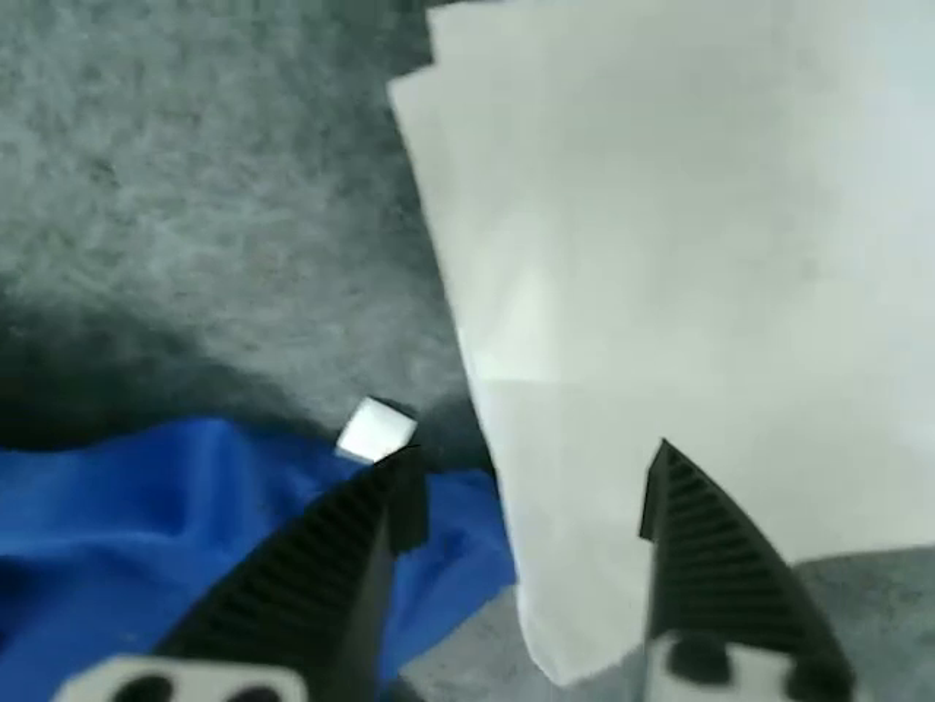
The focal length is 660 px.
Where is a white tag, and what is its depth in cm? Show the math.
Pixel: (377, 430)
Edge pixels: (363, 459), (389, 407)
Size in pixels = sqrt((389 - 363)**2 + (459 - 407)**2) = 58 px
Actual size ~ 1.5 cm
Depth = focal length * actual size / size in pixels = 660 * 1.5 / 58 = 17.1 cm
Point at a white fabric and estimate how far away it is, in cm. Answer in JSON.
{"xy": [680, 204], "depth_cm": 14.2}
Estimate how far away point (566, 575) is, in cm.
18.1
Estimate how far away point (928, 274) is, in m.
0.15
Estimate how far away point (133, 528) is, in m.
0.15
